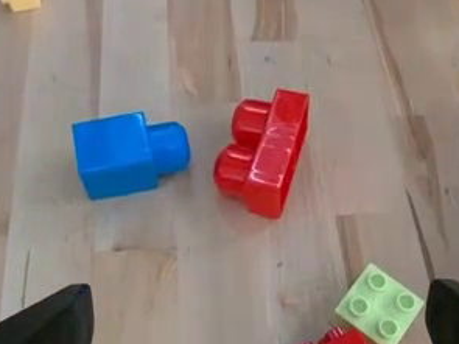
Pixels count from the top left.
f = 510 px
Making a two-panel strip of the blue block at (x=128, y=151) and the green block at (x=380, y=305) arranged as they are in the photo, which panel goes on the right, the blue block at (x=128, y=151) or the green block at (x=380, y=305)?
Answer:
the green block
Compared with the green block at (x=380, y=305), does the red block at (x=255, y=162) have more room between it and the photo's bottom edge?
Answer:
yes
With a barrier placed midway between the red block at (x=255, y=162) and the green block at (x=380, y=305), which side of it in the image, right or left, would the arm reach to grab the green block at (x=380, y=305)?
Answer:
right
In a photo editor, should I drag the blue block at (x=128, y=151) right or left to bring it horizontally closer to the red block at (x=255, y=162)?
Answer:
right
